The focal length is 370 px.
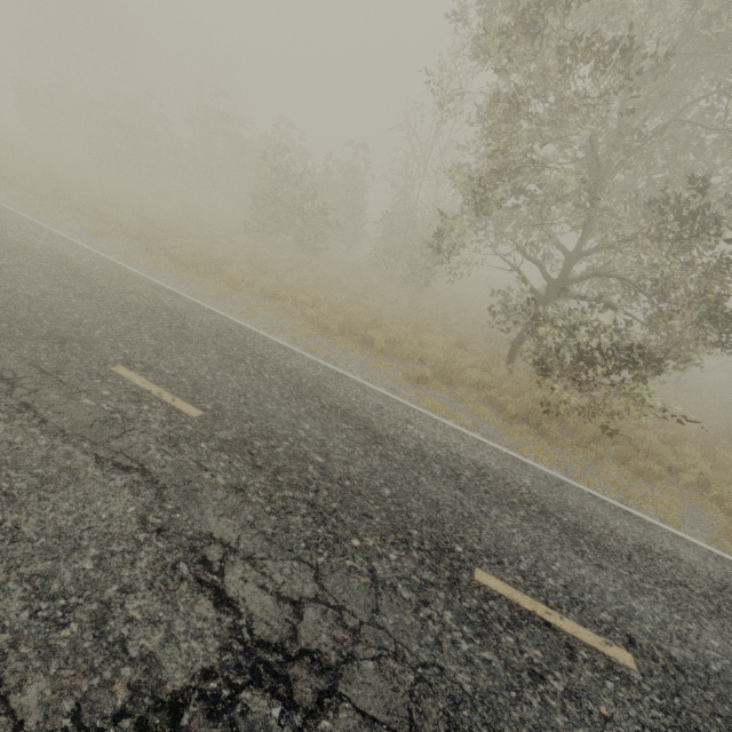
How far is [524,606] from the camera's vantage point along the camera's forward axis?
13.2 feet

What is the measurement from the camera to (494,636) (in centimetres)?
362

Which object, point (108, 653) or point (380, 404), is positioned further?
point (380, 404)

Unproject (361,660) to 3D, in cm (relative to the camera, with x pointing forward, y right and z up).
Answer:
(306, -3, -246)

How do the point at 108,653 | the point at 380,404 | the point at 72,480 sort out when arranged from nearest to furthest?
the point at 108,653 → the point at 72,480 → the point at 380,404

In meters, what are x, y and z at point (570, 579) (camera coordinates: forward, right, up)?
(4.64, 2.59, -2.70)

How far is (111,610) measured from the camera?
2.84m

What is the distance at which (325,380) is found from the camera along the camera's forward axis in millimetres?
7531

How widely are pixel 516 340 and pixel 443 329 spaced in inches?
138

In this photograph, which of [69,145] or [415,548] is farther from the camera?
[69,145]

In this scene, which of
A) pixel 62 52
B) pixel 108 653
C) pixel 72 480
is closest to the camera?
pixel 108 653

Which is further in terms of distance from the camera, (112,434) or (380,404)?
(380,404)

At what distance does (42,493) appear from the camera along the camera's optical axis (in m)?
3.47

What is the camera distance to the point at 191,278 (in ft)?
36.8

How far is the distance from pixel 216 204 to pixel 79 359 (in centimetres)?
2580

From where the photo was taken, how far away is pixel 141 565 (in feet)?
10.4

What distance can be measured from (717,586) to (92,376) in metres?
9.76

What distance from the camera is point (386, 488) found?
5.04 m

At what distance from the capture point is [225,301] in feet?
33.9

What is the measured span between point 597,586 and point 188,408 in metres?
5.94

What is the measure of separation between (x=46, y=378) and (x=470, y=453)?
6.62 meters

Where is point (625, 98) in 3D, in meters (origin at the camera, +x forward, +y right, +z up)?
(9.97, 7.06, 7.27)
